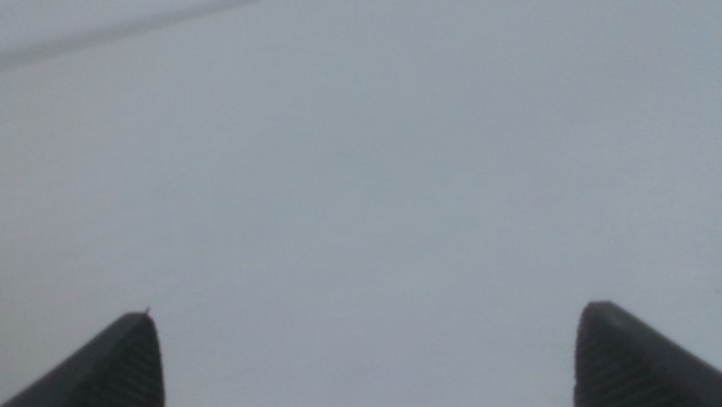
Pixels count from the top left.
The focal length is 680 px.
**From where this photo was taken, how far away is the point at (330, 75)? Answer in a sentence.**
In camera coordinates, the point at (330, 75) has a depth of 49.2 cm.

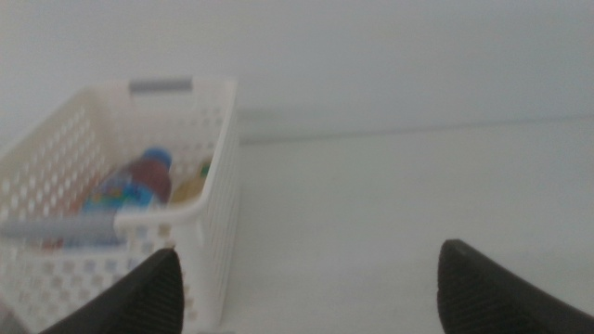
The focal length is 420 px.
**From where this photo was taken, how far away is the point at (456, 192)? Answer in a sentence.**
In camera coordinates, the point at (456, 192) has a depth of 48.6 cm.

